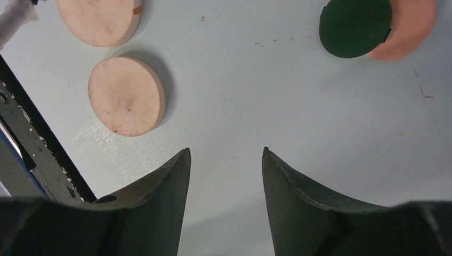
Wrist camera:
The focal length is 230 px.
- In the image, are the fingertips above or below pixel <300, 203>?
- Above.
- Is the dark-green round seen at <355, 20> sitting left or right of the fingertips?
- Right.
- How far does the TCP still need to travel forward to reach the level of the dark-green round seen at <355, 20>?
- 3.7 inches.
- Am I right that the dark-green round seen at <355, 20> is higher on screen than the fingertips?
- Yes.
